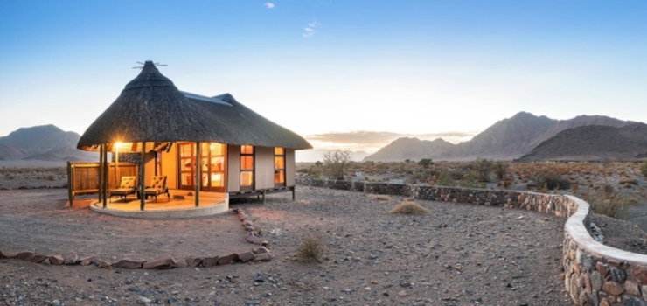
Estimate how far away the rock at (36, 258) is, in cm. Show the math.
Opposite edges: (27, 257), (46, 259)
Real span: about 25.8 cm
Span in pixels = sqrt((46 - 27)^2 + (259 - 257)^2) = 19 px
Focal length: about 440 px
Distance = focal length * real span / span in pixels = 440 * 25.8 / 19 = 597.5 cm
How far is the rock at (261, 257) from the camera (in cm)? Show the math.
Opposite edges: (253, 258), (273, 257)
Real span: about 30.4 cm
Span in pixels = sqrt((273 - 253)^2 + (258 - 257)^2) = 20 px
Distance = focal length * real span / span in pixels = 440 * 30.4 / 20 = 668.8 cm
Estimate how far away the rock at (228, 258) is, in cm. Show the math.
Opposite edges: (217, 261), (237, 256)
Real span: about 32.1 cm
Span in pixels = sqrt((237 - 217)^2 + (261 - 256)^2) = 21 px
Distance = focal length * real span / span in pixels = 440 * 32.1 / 21 = 672.6 cm
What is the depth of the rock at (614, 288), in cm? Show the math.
Opposite edges: (603, 284), (623, 292)
Real span: about 20.1 cm
Span in pixels = sqrt((623 - 603)^2 + (292 - 284)^2) = 22 px
Distance = focal length * real span / span in pixels = 440 * 20.1 / 22 = 402.0 cm
